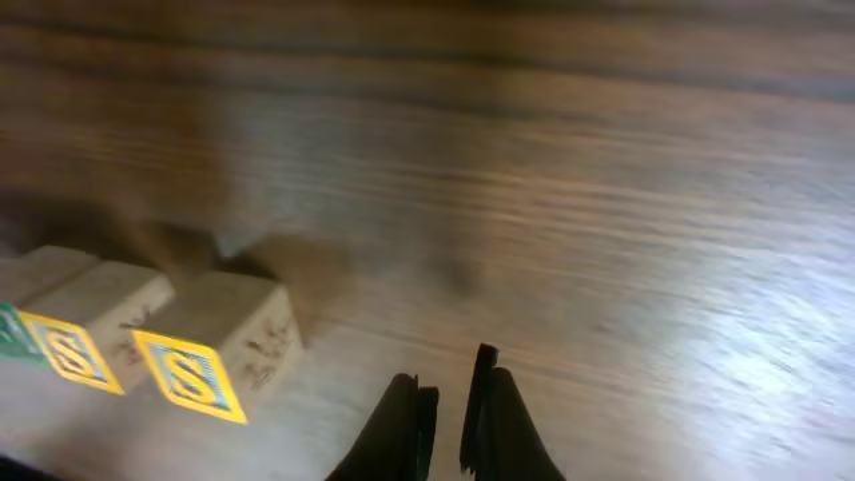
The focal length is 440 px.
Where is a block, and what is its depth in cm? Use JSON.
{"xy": [218, 342], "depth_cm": 11.6}
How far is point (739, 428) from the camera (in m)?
0.108
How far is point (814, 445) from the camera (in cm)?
10.3
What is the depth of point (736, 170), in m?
0.081
